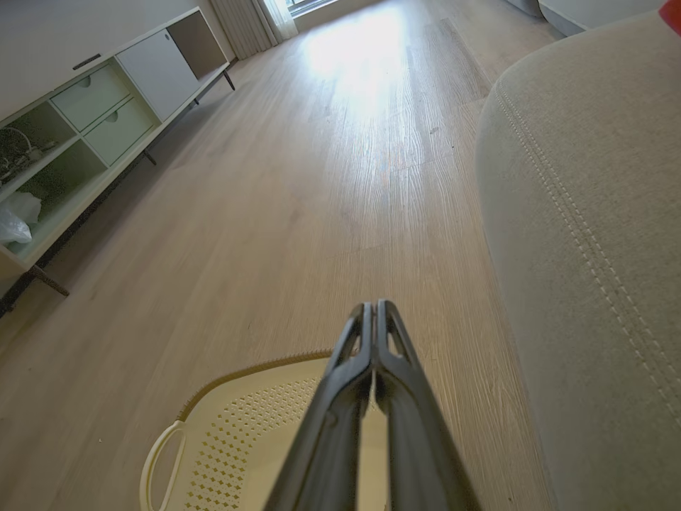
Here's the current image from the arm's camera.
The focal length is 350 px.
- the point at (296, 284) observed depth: 79.4 centimetres
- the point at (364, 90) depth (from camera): 148.4 centimetres
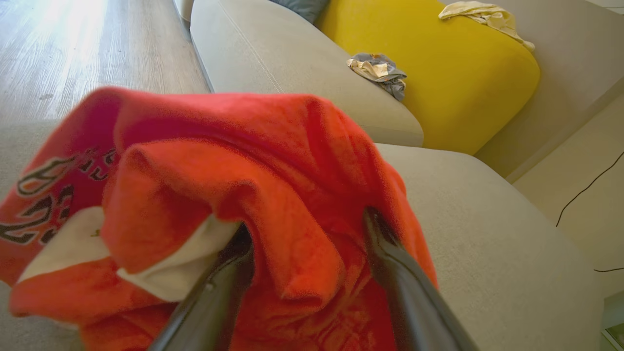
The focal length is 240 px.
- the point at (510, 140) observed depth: 84.9 centimetres
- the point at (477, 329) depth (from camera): 23.3 centimetres
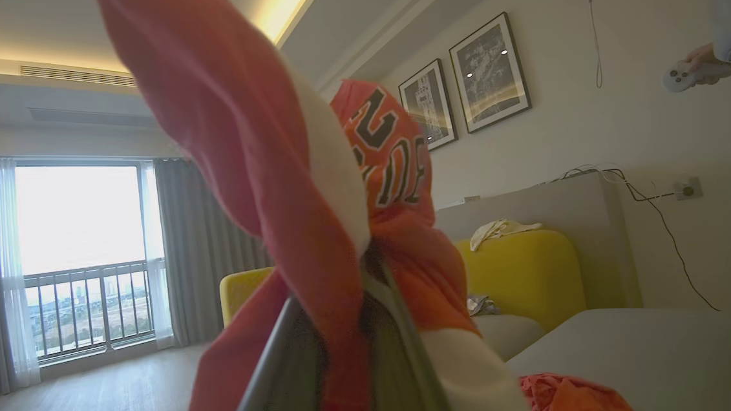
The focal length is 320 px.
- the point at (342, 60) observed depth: 236.4 centimetres
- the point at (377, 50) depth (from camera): 207.0 centimetres
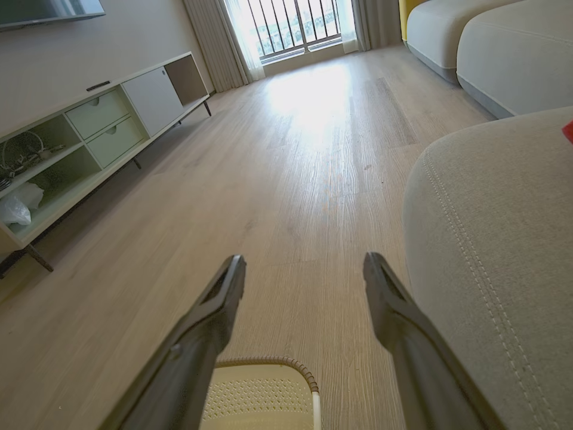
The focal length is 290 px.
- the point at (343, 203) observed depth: 93.5 centimetres
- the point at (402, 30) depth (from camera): 219.0 centimetres
